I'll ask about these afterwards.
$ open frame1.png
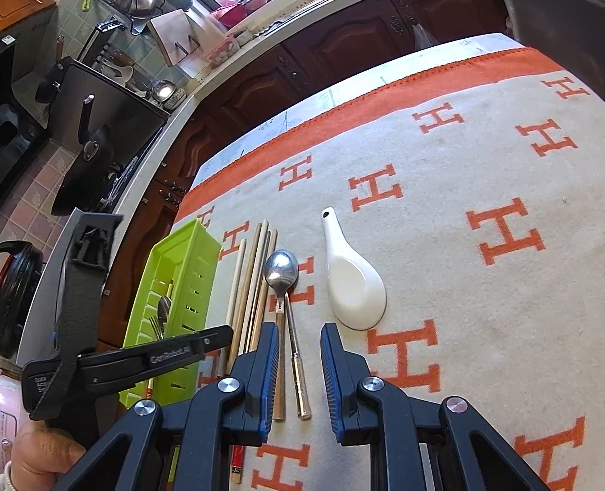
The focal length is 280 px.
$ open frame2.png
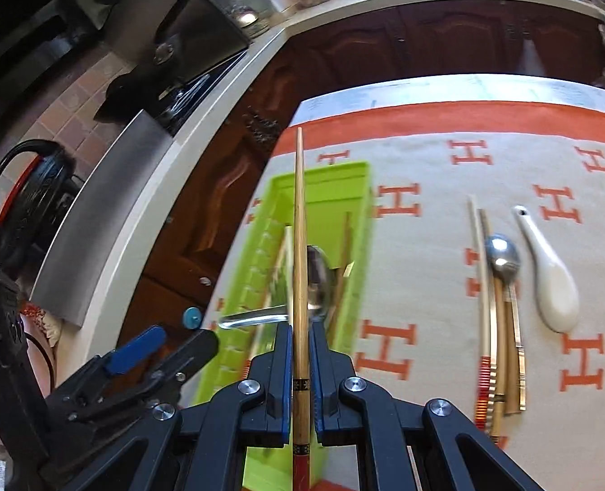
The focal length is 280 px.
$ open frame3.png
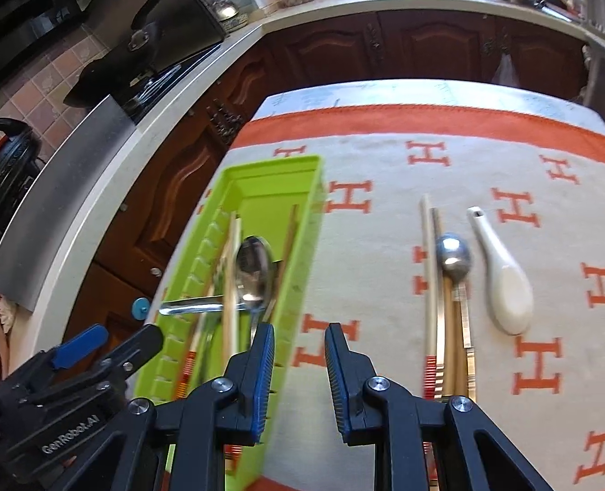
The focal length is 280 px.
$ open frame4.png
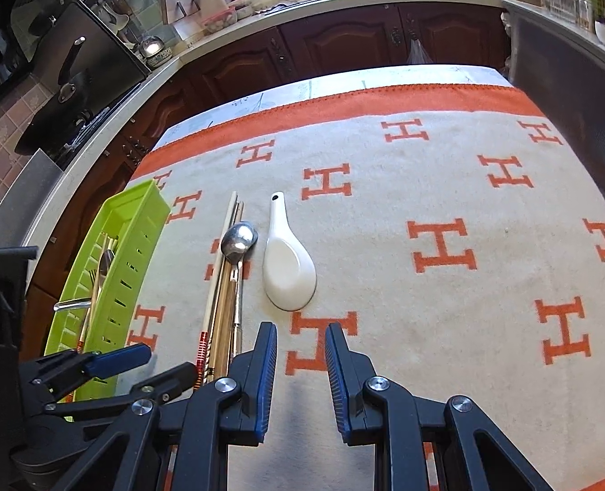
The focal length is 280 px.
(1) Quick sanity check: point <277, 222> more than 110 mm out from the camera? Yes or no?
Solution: yes
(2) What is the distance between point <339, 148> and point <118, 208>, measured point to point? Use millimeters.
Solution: The segment joining point <339, 148> and point <118, 208> has a length of 314 mm.
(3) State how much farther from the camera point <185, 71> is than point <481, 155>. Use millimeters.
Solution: Point <185, 71> sits deeper in the scene than point <481, 155>, by 547 mm.
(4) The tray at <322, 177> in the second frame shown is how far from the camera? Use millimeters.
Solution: Measured from the camera, the tray at <322, 177> in the second frame shown is 293 mm away.
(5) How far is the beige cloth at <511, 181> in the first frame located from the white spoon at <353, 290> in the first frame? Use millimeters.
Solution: A string stretched from the beige cloth at <511, 181> in the first frame to the white spoon at <353, 290> in the first frame would measure 150 mm.
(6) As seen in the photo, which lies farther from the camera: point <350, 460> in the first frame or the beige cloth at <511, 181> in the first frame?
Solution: Of point <350, 460> in the first frame and the beige cloth at <511, 181> in the first frame, the one with the larger depth is the beige cloth at <511, 181> in the first frame.
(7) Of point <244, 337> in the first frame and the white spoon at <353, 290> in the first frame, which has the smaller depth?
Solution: Depth-wise, of point <244, 337> in the first frame and the white spoon at <353, 290> in the first frame, the nearer is the white spoon at <353, 290> in the first frame.
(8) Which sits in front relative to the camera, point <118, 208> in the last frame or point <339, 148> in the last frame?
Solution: Depth-wise, of point <118, 208> in the last frame and point <339, 148> in the last frame, the nearer is point <339, 148> in the last frame.
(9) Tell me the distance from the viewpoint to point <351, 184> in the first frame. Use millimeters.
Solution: Point <351, 184> in the first frame lies at roughly 261 mm from the camera.
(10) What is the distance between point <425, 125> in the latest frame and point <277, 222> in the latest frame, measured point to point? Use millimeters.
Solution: The direct distance between point <425, 125> in the latest frame and point <277, 222> in the latest frame works out to 198 mm.
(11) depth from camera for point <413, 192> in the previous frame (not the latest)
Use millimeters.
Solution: The image puts point <413, 192> in the previous frame (not the latest) at a depth of 260 mm.
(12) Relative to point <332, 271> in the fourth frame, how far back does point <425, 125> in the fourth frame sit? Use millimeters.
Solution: The front-to-back separation from point <332, 271> in the fourth frame back to point <425, 125> in the fourth frame is 63 mm.
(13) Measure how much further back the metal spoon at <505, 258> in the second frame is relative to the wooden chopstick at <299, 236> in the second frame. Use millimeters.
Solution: The metal spoon at <505, 258> in the second frame is more remote from the camera than the wooden chopstick at <299, 236> in the second frame by 36 mm.
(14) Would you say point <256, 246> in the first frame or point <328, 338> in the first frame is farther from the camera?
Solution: From the camera's viewpoint, the farther of point <256, 246> in the first frame and point <328, 338> in the first frame is point <256, 246> in the first frame.
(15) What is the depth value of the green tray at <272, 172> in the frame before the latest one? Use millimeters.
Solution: The green tray at <272, 172> in the frame before the latest one lies at roughly 291 mm from the camera.
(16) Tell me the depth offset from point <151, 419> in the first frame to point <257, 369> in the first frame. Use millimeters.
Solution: Along the viewing axis, point <257, 369> in the first frame lies beyond point <151, 419> in the first frame by 31 mm.
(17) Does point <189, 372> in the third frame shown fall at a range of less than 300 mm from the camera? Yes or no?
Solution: yes
